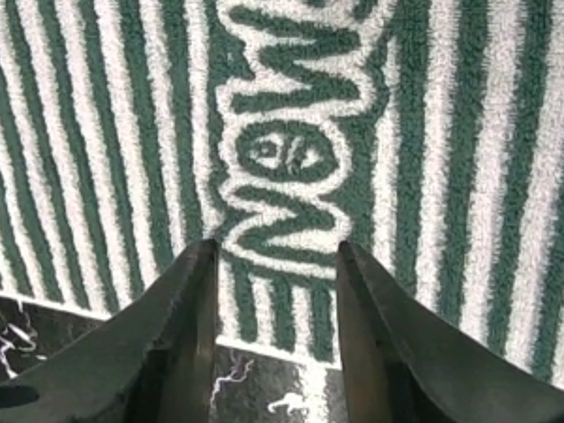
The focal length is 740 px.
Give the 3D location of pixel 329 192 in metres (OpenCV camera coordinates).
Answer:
(0.016, -0.007, 0.253)

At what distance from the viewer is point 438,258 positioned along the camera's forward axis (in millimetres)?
251

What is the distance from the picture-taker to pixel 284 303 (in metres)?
0.287

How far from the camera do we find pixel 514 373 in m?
0.081

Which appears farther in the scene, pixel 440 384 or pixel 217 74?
pixel 217 74

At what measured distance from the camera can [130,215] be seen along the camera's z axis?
290 millimetres

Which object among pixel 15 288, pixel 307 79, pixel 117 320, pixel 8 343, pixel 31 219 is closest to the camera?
pixel 117 320

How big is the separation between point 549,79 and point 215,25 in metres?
0.103

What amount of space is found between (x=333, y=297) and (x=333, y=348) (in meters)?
0.024

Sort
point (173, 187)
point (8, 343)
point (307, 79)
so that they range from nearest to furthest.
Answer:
1. point (307, 79)
2. point (173, 187)
3. point (8, 343)

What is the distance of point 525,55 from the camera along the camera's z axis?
0.205m

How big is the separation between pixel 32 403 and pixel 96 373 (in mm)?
12

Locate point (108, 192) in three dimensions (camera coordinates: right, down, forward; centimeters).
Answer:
(-6.8, -0.8, 28.9)

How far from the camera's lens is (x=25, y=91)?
10.82 inches

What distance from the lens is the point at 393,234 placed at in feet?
0.830

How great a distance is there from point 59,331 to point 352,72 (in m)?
0.209

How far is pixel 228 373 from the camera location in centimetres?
32.8

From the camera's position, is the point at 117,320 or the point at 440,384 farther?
the point at 117,320

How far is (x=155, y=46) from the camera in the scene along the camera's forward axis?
24.5cm

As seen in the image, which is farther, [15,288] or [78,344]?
[15,288]

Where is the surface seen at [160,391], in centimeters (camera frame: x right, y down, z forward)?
(-1.4, 2.0, 8.4)

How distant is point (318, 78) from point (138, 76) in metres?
0.066

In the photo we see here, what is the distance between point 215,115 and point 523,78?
0.100 metres
